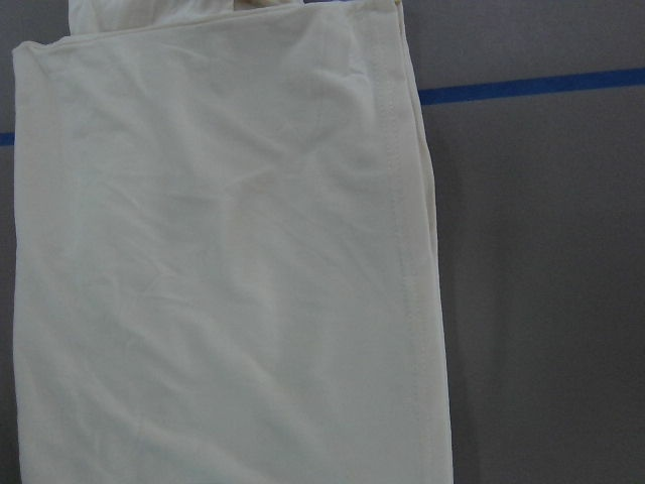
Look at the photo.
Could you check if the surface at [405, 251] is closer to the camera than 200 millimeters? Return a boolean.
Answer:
False
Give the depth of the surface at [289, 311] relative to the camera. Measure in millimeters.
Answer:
307 millimeters.
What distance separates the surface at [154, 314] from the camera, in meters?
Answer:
0.324 meters.
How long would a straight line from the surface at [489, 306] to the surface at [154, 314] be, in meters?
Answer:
0.223 meters.
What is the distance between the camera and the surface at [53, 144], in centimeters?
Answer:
33.7 centimeters.
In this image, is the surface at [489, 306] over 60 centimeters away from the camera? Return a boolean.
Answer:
False
